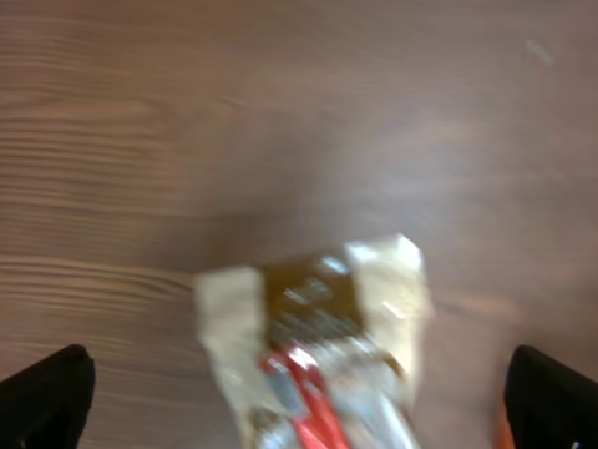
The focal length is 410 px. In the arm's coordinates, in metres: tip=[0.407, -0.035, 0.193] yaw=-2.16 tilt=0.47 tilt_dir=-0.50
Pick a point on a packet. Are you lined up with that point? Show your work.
Packet: at (313, 319)
Where the gripper would land: (304, 275)
Gap right in the picture ≈ 0.006 m
Gap up in the picture ≈ -0.027 m
Picture right, in the arm's axes = (cos(yaw), sin(yaw)) = (cos(-2.16), sin(-2.16)) = (-0.556, -0.831)
Picture up, in the arm's axes = (-sin(yaw), cos(yaw)) = (0.831, -0.556)
Move = gap right × picture right + gap up × picture up = 0.006 × (-0.556, -0.831) + (-0.027) × (0.831, -0.556) = (-0.026, 0.010) m
Target = tip + move = (0.407, -0.035) + (-0.026, 0.010) = (0.381, -0.025) m
Distance to move = √((-0.026)² + 0.010²) = 0.028 m
Lined up (within 0.02 m)? 0.028 ≥ 0.02, so no
